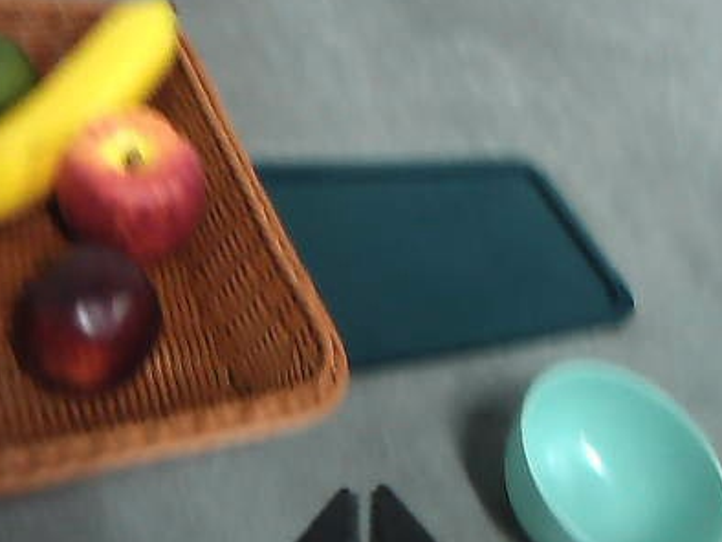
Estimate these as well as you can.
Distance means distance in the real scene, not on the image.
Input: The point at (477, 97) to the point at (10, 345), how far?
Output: ~18 inches
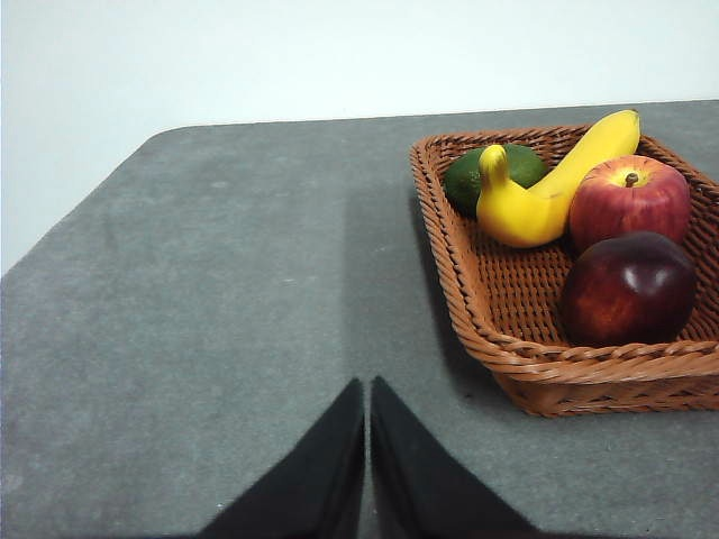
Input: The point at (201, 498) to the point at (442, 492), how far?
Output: ~8 inches
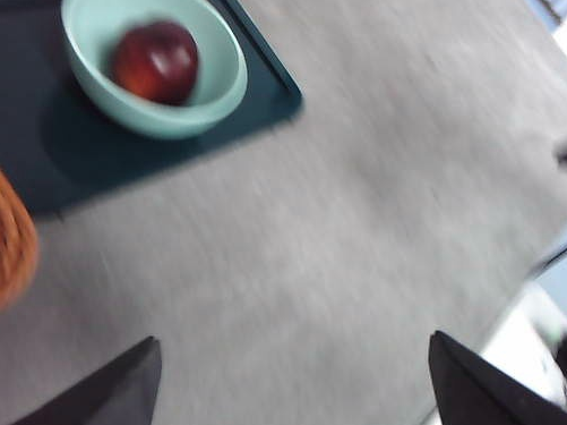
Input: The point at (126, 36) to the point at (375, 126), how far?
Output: ~10 inches
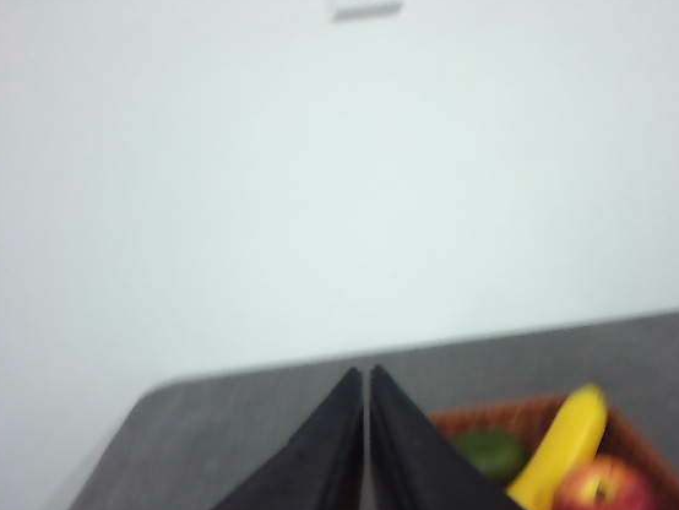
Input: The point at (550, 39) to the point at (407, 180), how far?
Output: ~10 inches
